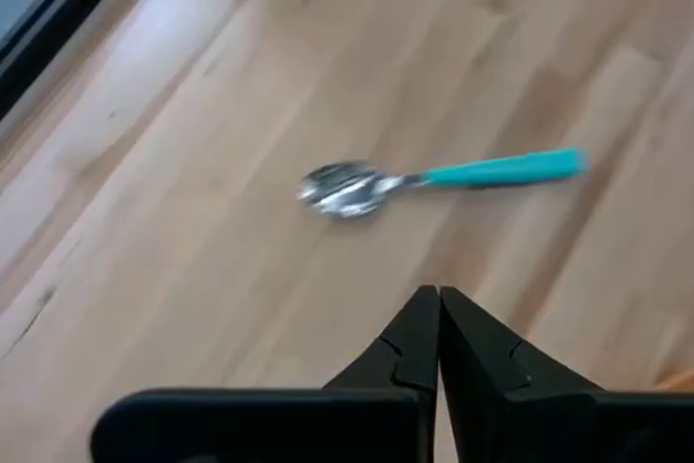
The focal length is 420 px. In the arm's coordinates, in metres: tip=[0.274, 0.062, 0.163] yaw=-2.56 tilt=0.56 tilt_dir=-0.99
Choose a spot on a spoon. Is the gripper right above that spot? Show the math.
Spoon: at (436, 178)
Where the gripper would land: (424, 318)
Gap right in the picture ≈ 0.010 m
Gap up in the picture ≈ 0.097 m
Picture right, in the arm's axes = (cos(yaw), sin(yaw)) = (cos(-2.56), sin(-2.56)) = (-0.836, -0.549)
Picture up, in the arm's axes = (-sin(yaw), cos(yaw)) = (0.549, -0.836)
Move = gap right * picture right + gap up * picture up = 0.010 * (-0.836, -0.549) + 0.097 * (0.549, -0.836) = (0.045, -0.087) m
Goal = tip + move = (0.274, 0.062) + (0.045, -0.087) = (0.319, -0.025) m
Length of the move = sqrt(0.045^2 + (-0.087)^2) = 0.098 m
Lined up (within 0.02 m)? 0.098 >= 0.02, so no
